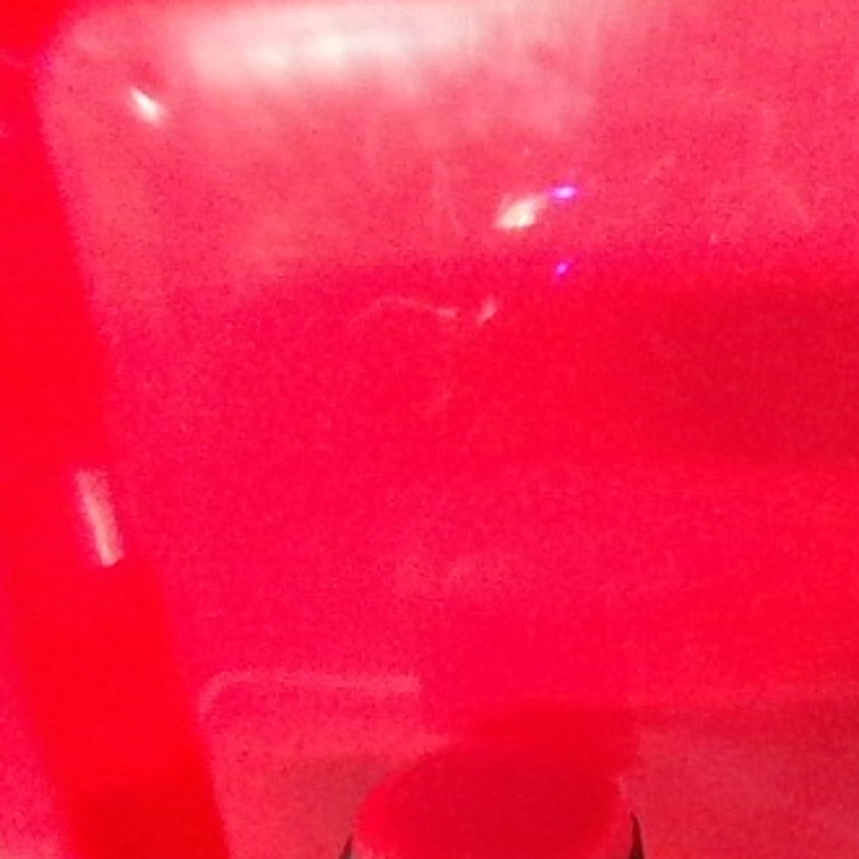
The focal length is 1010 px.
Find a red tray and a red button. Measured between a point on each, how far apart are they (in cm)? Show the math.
Red tray: pixel (654, 337), depth ≈ 15.6 cm
Red button: pixel (493, 836), depth ≈ 12.9 cm
Difference in the image plane ≈ 7.3 cm
Depth difference = 15.6 - 12.9 = 2.7 cm
Distance = √(difference in the image plane² + depth difference²) = √(7.3² + 2.7²) = 7.8 cm
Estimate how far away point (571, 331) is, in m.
0.157
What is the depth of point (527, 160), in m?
0.148
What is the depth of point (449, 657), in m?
0.176
